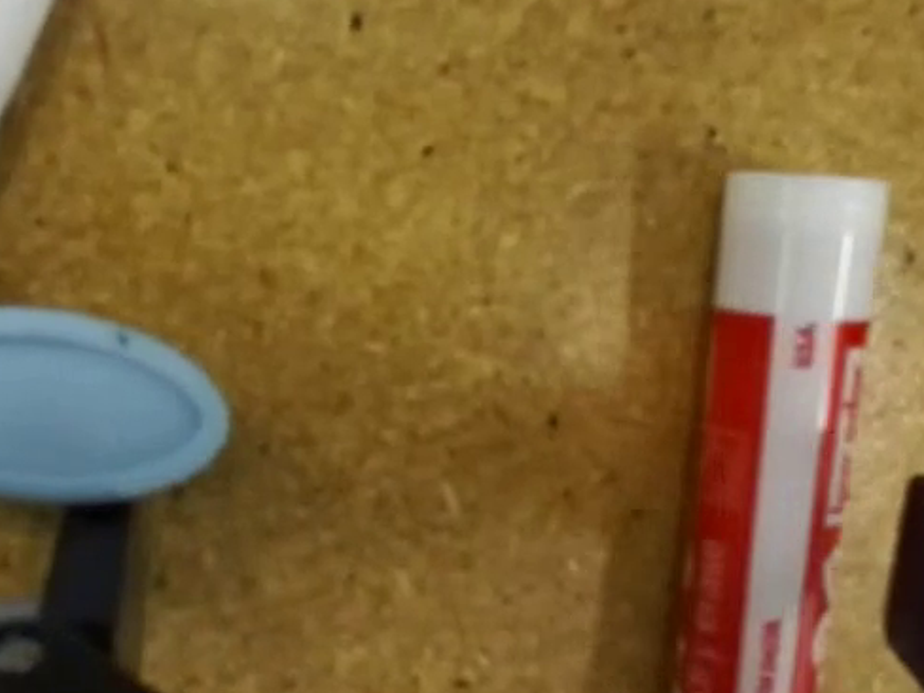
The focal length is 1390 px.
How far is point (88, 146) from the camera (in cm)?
15.1
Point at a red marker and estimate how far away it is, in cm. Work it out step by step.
Location: (801, 222)
Endpoints: (699, 492), (842, 509)
Apparent span = √((842 − 699)² + (509 − 492)²) = 144 px
True span ≈ 1.6 cm
Depth = focal length × true span / apparent span = 1390 × 1.6 / 144 = 15.4 cm
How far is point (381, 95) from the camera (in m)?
0.157
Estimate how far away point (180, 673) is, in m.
0.162
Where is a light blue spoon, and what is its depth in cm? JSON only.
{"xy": [44, 406], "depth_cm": 14.2}
